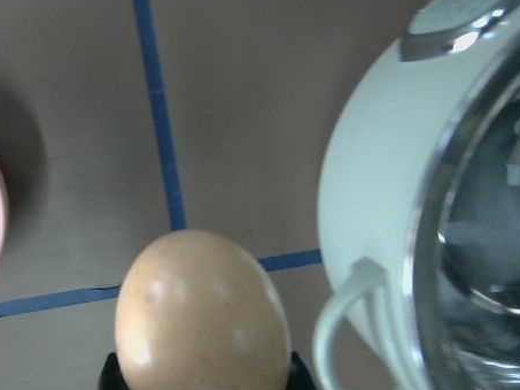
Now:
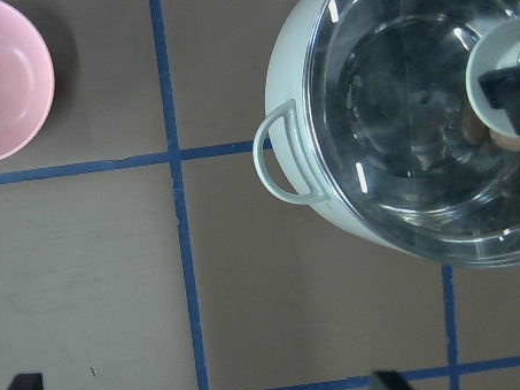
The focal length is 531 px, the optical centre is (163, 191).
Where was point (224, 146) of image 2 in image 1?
[258, 261]
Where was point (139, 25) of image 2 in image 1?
[130, 101]
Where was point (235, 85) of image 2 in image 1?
[271, 180]
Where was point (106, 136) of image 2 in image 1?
[90, 256]
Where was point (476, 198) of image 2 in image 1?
out of view
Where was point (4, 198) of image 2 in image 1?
out of view
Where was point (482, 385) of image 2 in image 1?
out of view
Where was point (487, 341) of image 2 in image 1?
out of view
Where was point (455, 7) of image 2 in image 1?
out of view
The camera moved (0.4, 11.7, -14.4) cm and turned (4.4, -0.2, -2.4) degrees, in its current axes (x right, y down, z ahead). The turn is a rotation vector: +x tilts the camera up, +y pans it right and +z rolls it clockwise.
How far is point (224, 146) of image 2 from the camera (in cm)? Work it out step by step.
Match in image 1: (258, 261)
Lens distortion: small
Corrected for the turn = (258, 261) rotated by (-4.4, 0.2, 2.4) degrees = (257, 307)
Shift in y = 307 − 146 = 161 px
Pixels from centre = 307 − 191 = 116 px
Depth = (focal length × move down − pixels from centre × move ahead) / shift = (531 × 11.7 − 116 × (-14.4)) / 161 = (6212.7 − (-1670.4)) / 161 = 7883.1 / 161 = 49.0 cm
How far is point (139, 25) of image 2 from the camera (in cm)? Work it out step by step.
Match in image 1: (130, 101)
Lens distortion: small
Corrected for the turn = (130, 101) rotated by (-4.4, 0.2, 2.4) degrees = (135, 141)
Shift in y = 141 − 25 = 116 px
Pixels from centre = 141 − 191 = -50 px
Depth = (focal length × move down − pixels from centre × move ahead) / shift = (531 × 11.7 − (-50) × (-14.4)) / 116 = (6212.7 − 720) / 116 = 5492.7 / 116 = 47.4 cm
